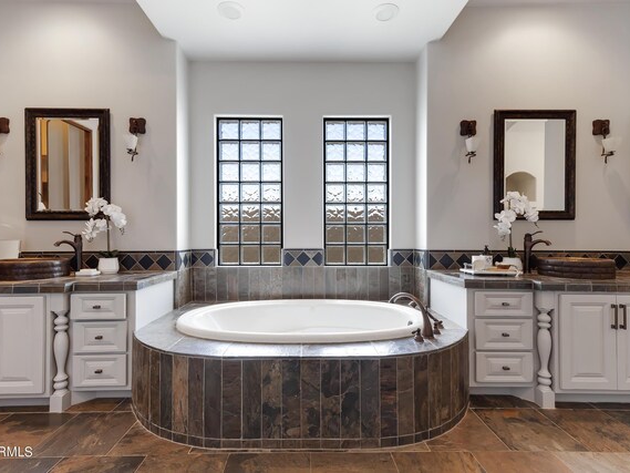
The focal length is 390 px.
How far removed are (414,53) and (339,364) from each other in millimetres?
2667

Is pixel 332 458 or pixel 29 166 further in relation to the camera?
pixel 29 166

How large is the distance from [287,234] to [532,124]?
7.13 feet

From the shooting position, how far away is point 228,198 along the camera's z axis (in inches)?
137

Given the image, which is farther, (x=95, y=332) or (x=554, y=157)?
(x=554, y=157)

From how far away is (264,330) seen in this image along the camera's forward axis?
302cm

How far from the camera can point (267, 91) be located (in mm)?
3361

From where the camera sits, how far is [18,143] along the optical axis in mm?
2994

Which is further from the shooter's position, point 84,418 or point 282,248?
point 282,248

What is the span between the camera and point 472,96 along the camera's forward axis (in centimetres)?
312

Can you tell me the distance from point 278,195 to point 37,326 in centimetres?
200

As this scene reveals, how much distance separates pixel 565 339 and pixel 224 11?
3130 millimetres

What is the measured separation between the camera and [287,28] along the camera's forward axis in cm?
291

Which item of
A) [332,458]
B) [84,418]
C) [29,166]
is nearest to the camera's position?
[332,458]

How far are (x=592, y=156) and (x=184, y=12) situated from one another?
330 centimetres

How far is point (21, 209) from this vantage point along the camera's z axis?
2992 millimetres

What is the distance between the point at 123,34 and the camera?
3.04 metres

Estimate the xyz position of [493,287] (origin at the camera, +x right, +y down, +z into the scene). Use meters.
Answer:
(1.15, 0.33, 2.51)

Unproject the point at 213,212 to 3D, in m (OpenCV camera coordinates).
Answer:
(-0.89, -0.21, 3.37)

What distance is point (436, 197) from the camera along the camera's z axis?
3.12 m

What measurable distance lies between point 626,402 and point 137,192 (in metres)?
3.73

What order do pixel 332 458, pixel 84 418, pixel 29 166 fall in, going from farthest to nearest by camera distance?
1. pixel 29 166
2. pixel 84 418
3. pixel 332 458

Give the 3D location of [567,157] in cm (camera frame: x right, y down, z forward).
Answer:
(201, -63, 311)
